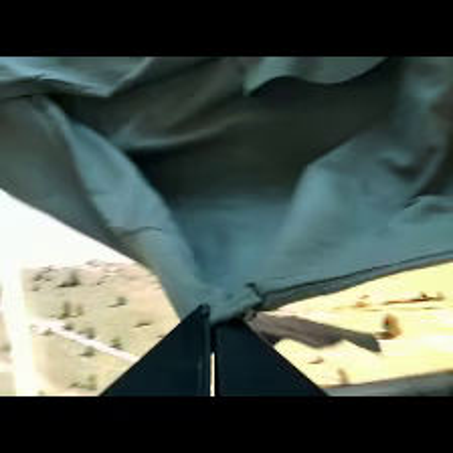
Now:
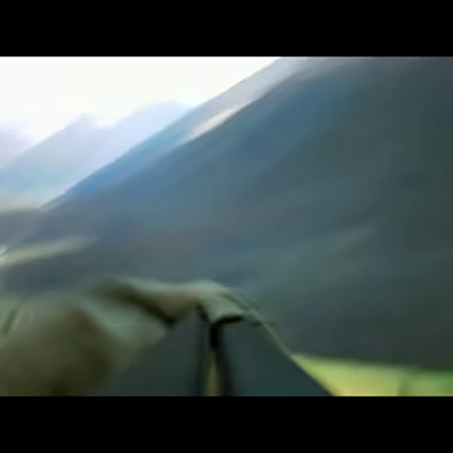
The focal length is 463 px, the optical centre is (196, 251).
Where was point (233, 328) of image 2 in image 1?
on the gripper
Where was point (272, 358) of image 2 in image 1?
on the gripper
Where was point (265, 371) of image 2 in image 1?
on the gripper
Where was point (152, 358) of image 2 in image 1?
on the gripper
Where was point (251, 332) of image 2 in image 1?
on the gripper
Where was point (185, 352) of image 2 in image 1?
on the gripper
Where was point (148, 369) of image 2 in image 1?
on the gripper
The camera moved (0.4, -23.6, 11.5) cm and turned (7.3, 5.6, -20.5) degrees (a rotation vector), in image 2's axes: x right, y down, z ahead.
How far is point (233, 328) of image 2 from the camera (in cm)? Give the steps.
Match in image 1: it moves with the camera, so can't triangulate
Depth ≈ 14.2 cm
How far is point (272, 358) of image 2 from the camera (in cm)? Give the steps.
Match in image 1: it moves with the camera, so can't triangulate
Depth ≈ 11.9 cm
